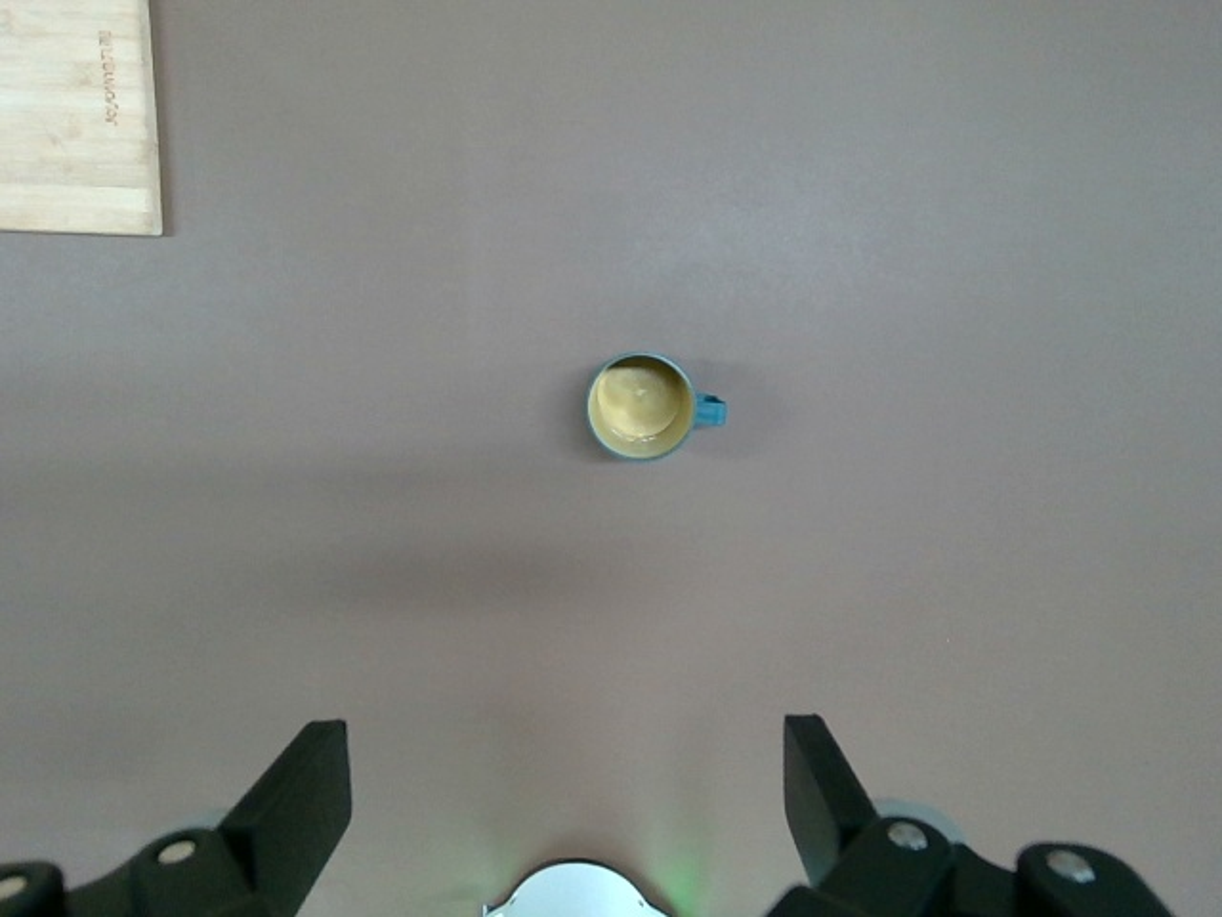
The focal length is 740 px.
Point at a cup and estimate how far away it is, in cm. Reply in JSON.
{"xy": [642, 402], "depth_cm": 63.0}
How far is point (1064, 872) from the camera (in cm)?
9.4
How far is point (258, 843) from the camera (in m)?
0.115
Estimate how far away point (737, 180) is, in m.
0.604
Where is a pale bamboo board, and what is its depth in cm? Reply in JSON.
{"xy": [79, 113], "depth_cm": 59.9}
